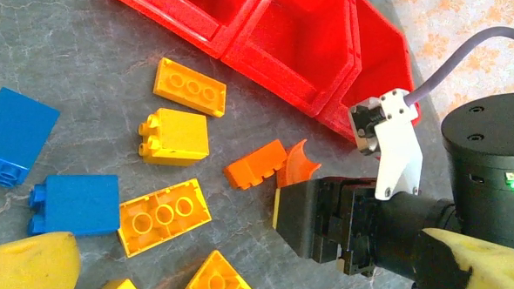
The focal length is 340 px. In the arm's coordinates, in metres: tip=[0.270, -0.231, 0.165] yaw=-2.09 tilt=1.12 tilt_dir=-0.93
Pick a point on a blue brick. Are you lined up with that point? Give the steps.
Blue brick: at (3, 144)
Spot straight below the gripper: (79, 283)
Offset right in the image ≈ -0.060 m
Offset up in the image ≈ 0.060 m
Image right, in the arm's axes = (cos(yaw), sin(yaw)) = (cos(-2.09), sin(-2.09)) = (-0.496, -0.868)
Image up, in the arm's axes = (-sin(yaw), cos(yaw)) = (0.868, -0.496)
Move = offset right · image right + offset up · image up = -0.060 · (-0.496, -0.868) + 0.060 · (0.868, -0.496) = (0.082, 0.022) m
Goal = tip + move = (0.270, -0.231) + (0.082, 0.022) = (0.352, -0.209) m
Distance to move = √(0.082² + 0.022²) = 0.085 m
Lined up (within 0.02 m)? 0.085 ≥ 0.02, so no
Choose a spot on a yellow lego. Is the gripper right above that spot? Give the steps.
Yellow lego: at (178, 84)
Spot straight below the gripper: (79, 283)
Offset right in the image ≈ 0.043 m
Offset up in the image ≈ 0.155 m
Image right, in the arm's axes = (cos(yaw), sin(yaw)) = (cos(-2.09), sin(-2.09)) = (-0.496, -0.868)
Image up, in the arm's axes = (-sin(yaw), cos(yaw)) = (0.868, -0.496)
Move = offset right · image right + offset up · image up = 0.043 · (-0.496, -0.868) + 0.155 · (0.868, -0.496) = (0.113, -0.114) m
Goal = tip + move = (0.270, -0.231) + (0.113, -0.114) = (0.383, -0.345) m
Distance to move = √(0.113² + (-0.114)²) = 0.161 m
Lined up (within 0.02 m)? 0.161 ≥ 0.02, so no
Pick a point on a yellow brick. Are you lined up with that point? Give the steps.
Yellow brick: at (174, 134)
Spot straight below the gripper: (79, 283)
Offset right in the image ≈ 0.035 m
Offset up in the image ≈ 0.095 m
Image right, in the arm's axes = (cos(yaw), sin(yaw)) = (cos(-2.09), sin(-2.09)) = (-0.496, -0.868)
Image up, in the arm's axes = (-sin(yaw), cos(yaw)) = (0.868, -0.496)
Move = offset right · image right + offset up · image up = 0.035 · (-0.496, -0.868) + 0.095 · (0.868, -0.496) = (0.065, -0.078) m
Goal = tip + move = (0.270, -0.231) + (0.065, -0.078) = (0.335, -0.309) m
Distance to move = √(0.065² + (-0.078)²) = 0.102 m
Lined up (within 0.02 m)? 0.102 ≥ 0.02, so no
